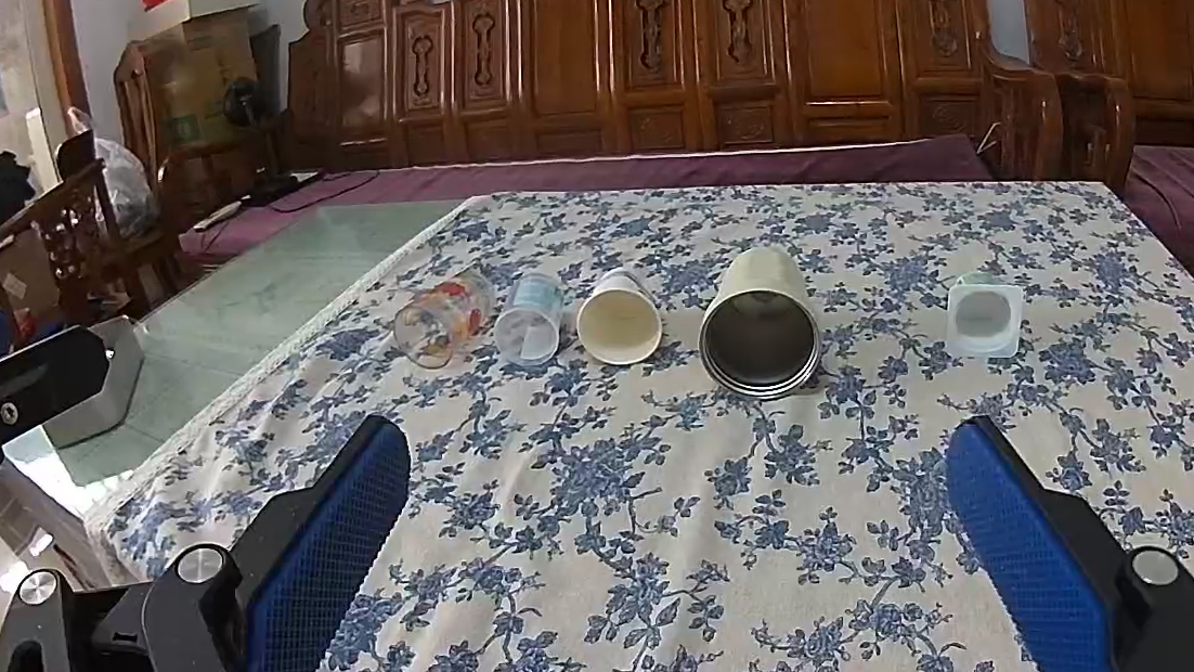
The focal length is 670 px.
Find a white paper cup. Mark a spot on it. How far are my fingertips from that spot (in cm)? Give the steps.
Where the fingertips would meet: at (683, 424), depth ≈ 12.9 cm
White paper cup: at (618, 323), depth ≈ 56.4 cm
Forward = object depth - fingertip depth = 56.4 - 12.9 = 43.5 cm
Right of the fingertips ≈ -5.2 cm
Down from the fingertips ≈ 3.5 cm
Total distance = √(forward² + right² + down²) = √(43.5² + (-5.2)² + 3.5²) = 43.9 cm
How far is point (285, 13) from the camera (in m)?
1.971
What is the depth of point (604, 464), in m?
0.451
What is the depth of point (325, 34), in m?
1.896
